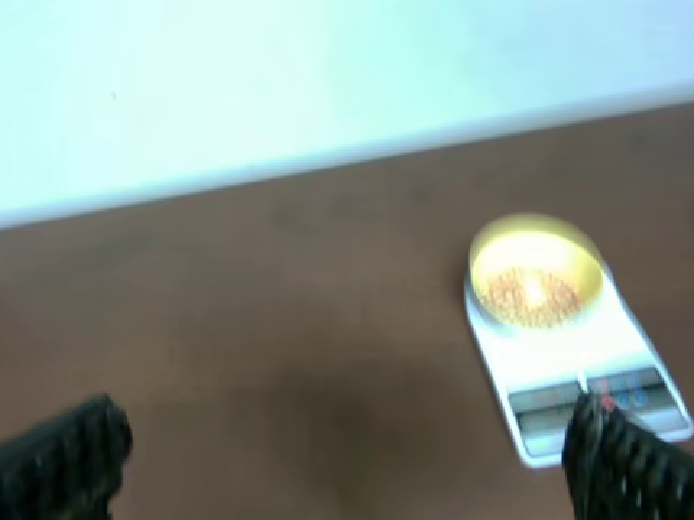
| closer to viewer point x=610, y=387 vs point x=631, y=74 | point x=610, y=387 |
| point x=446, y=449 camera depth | 412 millimetres |
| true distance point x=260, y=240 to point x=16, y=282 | 322 millimetres |
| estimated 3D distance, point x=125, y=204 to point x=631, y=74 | 782 millimetres |
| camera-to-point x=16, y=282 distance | 609 millimetres |
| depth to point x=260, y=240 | 616 millimetres |
